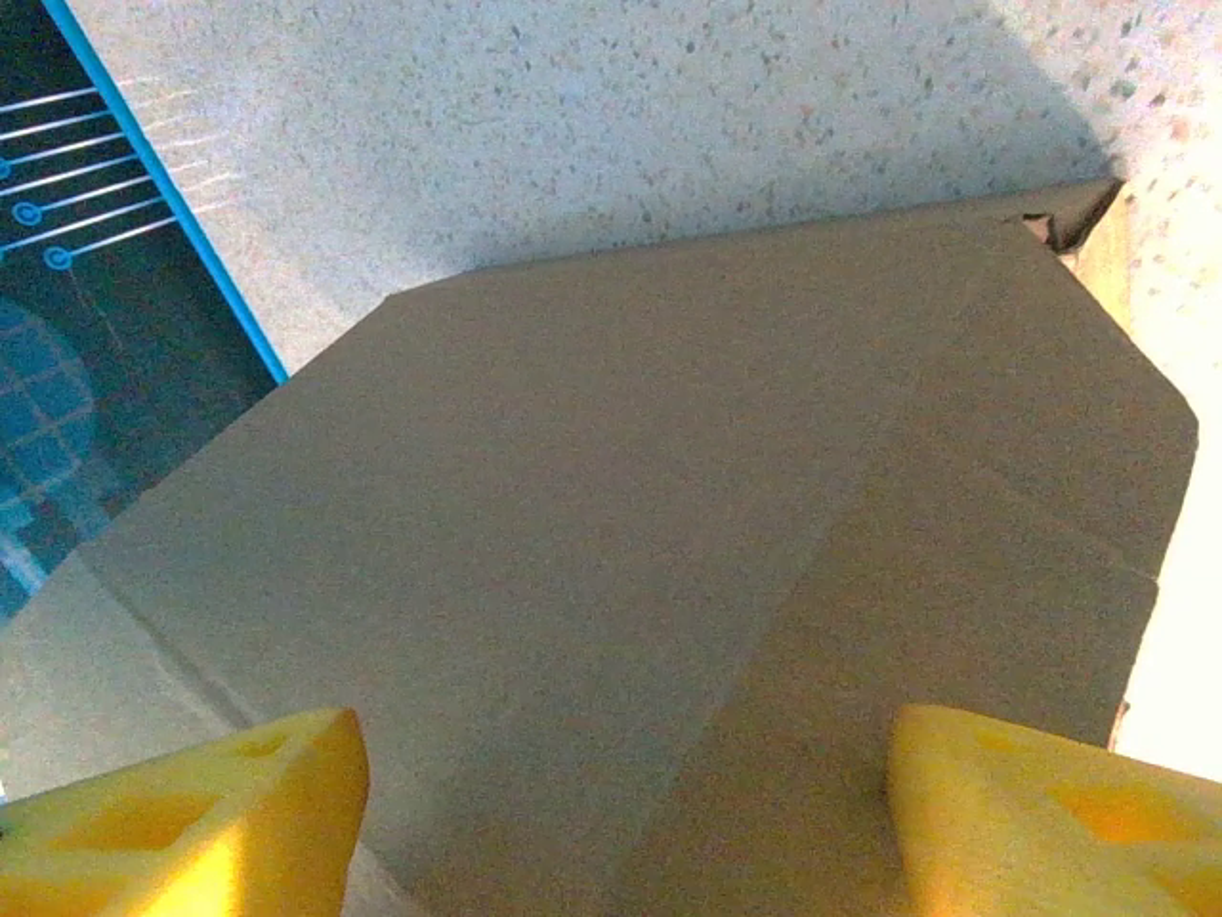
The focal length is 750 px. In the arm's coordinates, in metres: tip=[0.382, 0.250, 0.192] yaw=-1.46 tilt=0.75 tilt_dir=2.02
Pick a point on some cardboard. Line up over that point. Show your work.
Cardboard: pixel (625, 530)
Spot straight below the gripper: (708, 656)
Error right in the image: about -0.031 m
Error up in the image: about -0.009 m (measured parallel to the ground, though from here the point appears above the landing spot)
Image right, in the arm's axes = (cos(yaw), sin(yaw)) = (cos(-1.46), sin(-1.46)) = (0.111, -0.994)
Image up, in the arm's axes = (-sin(yaw), cos(yaw)) = (0.994, 0.111)
Move = error right * image right + error up * image up = -0.031 * (0.111, -0.994) + (-0.009) * (0.994, 0.111) = (-0.012, 0.030) m
Target = tip + move = (0.382, 0.250) + (-0.012, 0.030) = (0.370, 0.280) m
Distance to move = sqrt((-0.012)^2 + 0.030^2) = 0.032 m
Lined up before moving (within 0.02 m)? 0.032 >= 0.02, so no
